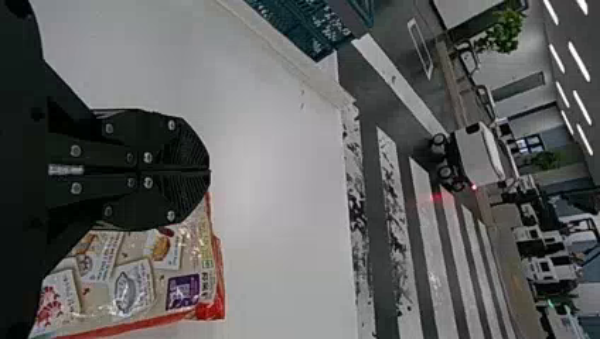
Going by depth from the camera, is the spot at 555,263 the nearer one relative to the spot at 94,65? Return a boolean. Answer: False
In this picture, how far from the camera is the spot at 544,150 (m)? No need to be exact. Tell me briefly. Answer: Roughly 12.4 m.
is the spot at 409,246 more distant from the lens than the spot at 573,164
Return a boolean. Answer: False
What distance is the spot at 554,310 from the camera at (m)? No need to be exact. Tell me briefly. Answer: Somewhere near 6.7 m.
